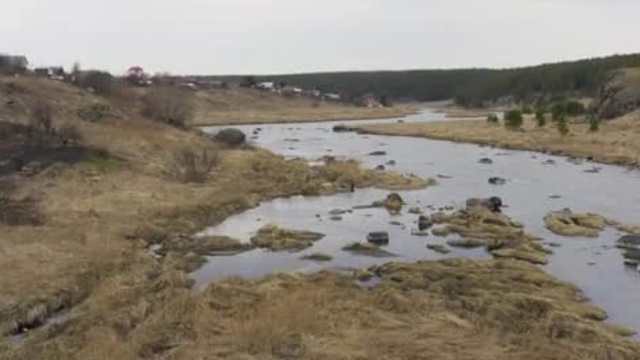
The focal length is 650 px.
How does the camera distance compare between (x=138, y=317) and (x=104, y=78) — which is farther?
(x=104, y=78)

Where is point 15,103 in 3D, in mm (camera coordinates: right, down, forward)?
(-25168, -6360, 54626)

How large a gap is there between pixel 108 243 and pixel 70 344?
1031cm

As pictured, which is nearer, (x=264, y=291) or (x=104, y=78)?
(x=264, y=291)

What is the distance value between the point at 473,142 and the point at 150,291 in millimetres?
63995

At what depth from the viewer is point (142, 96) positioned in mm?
76601

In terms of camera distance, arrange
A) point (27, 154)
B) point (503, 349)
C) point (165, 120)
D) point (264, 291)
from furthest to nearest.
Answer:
point (165, 120) → point (27, 154) → point (264, 291) → point (503, 349)

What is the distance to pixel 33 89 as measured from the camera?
202 ft

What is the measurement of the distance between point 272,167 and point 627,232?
26957mm

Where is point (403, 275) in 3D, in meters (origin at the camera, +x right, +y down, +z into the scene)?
(2.77, 3.17, 21.69)

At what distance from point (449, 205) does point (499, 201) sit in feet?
9.20

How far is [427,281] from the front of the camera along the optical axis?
2113cm

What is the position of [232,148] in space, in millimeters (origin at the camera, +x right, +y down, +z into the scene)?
(-8054, -2858, 60396)

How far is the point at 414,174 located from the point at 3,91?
36.3m

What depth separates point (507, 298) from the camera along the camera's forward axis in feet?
62.1

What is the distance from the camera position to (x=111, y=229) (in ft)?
89.6

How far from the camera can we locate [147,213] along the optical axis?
31.1 m

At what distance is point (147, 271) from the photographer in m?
22.1

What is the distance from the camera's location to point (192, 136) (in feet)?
201

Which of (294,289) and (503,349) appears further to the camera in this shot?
(294,289)

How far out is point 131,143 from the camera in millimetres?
50463

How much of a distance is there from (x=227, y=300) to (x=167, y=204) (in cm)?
1599

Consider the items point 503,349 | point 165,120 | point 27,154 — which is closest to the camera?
point 503,349
